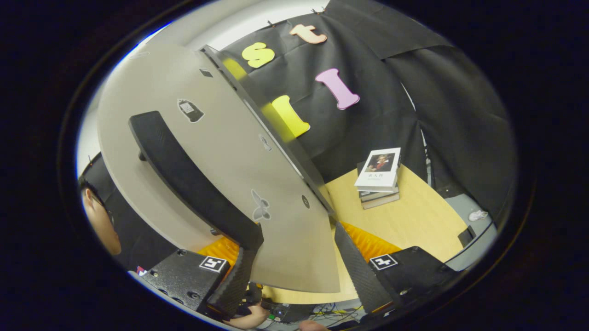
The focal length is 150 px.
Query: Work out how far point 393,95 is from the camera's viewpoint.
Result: The depth is 57.2 centimetres.
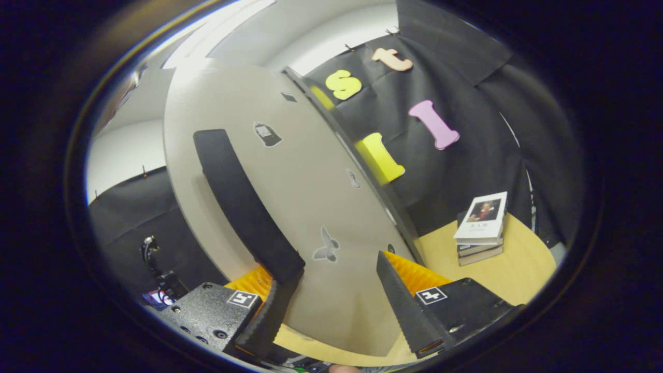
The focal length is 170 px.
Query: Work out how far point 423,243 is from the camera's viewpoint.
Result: The depth is 50.5 centimetres.
